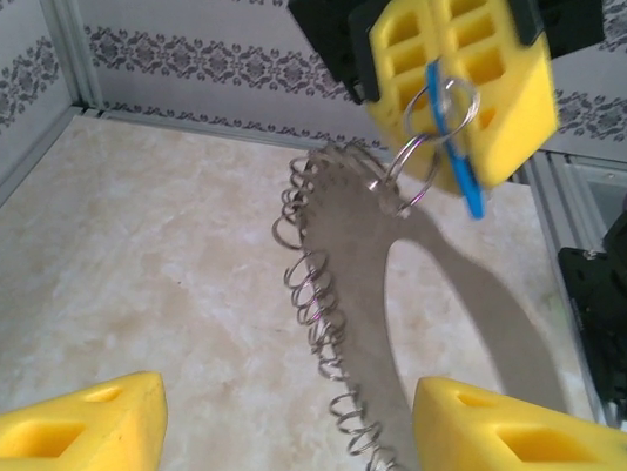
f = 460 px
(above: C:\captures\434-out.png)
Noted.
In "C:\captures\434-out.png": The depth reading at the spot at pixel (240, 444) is 413 mm.
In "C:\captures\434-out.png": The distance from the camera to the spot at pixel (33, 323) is 467 mm.
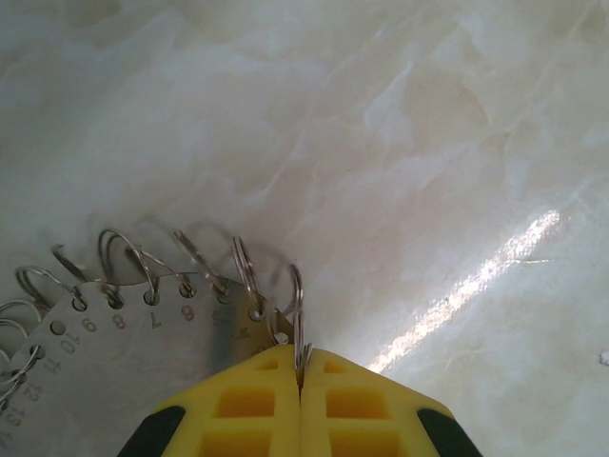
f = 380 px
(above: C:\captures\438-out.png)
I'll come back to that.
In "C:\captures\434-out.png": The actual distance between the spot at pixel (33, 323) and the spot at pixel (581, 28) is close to 519 mm.
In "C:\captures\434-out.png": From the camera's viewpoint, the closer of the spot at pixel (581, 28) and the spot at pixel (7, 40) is the spot at pixel (581, 28).
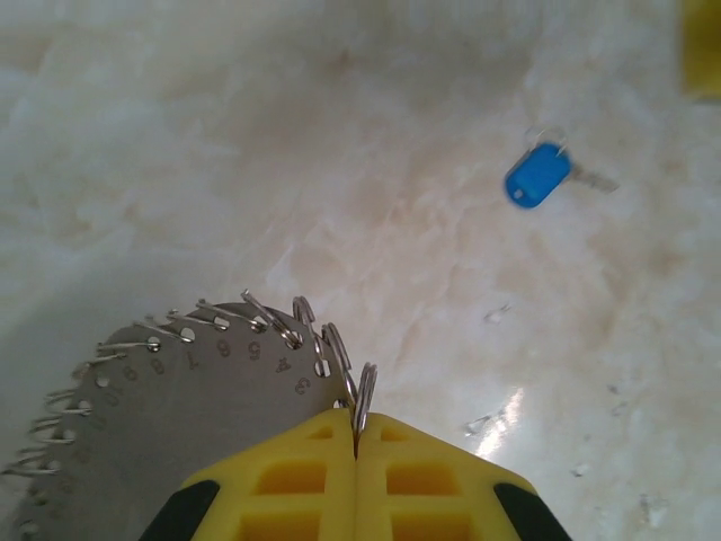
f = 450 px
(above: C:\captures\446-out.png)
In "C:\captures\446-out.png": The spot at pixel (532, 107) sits 260 mm from the camera.
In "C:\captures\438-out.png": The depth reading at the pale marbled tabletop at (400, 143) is 107 mm.
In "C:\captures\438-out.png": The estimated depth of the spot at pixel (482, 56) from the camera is 105 mm.
